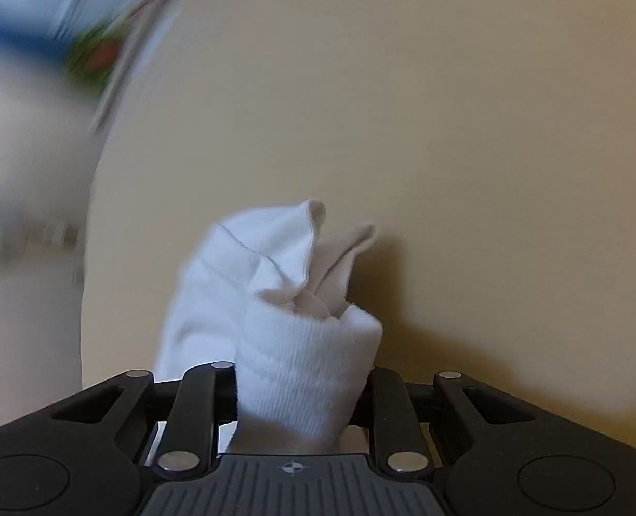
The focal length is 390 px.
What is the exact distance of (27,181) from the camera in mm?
1948

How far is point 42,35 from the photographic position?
1.844 metres

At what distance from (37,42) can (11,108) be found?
0.643m

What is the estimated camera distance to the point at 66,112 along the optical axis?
1855 mm

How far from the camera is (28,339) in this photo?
5.549 feet

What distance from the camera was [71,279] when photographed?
215.6 cm

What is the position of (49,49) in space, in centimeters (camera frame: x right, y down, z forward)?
(-183.8, -147.7, 190.1)

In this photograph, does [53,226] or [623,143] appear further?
[53,226]

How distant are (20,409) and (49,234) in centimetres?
121.2

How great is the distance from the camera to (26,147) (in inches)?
71.92

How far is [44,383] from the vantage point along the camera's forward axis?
1.605m

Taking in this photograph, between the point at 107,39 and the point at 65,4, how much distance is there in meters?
0.645

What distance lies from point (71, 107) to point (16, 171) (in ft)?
1.818

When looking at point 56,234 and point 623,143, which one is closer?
point 623,143

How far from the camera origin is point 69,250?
7.489ft

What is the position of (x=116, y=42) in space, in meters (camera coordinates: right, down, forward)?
(-1.320, -1.447, 2.014)

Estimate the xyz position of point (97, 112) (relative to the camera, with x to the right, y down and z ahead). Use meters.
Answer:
(-1.372, -0.928, 2.009)

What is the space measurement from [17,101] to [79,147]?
1.750 feet

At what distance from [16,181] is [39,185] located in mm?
167

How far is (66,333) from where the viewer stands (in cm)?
190.7
